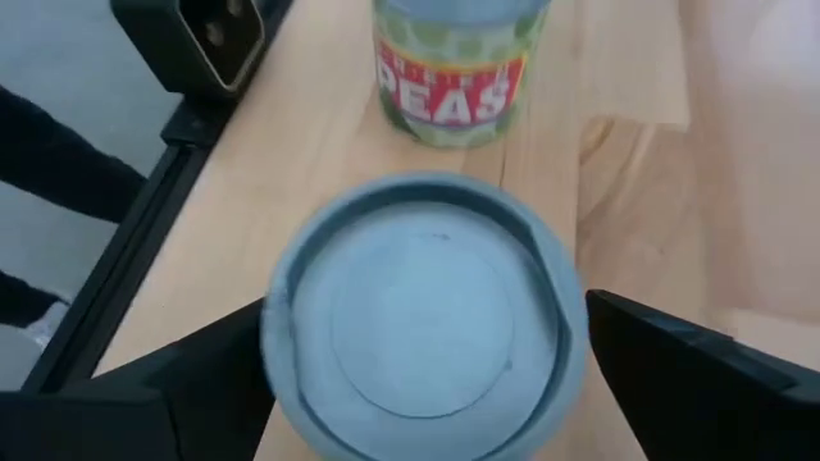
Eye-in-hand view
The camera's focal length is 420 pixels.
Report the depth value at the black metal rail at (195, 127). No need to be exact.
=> 175 millimeters
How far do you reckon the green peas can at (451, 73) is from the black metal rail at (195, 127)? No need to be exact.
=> 111 millimeters
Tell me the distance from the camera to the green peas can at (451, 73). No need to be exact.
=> 136 millimeters
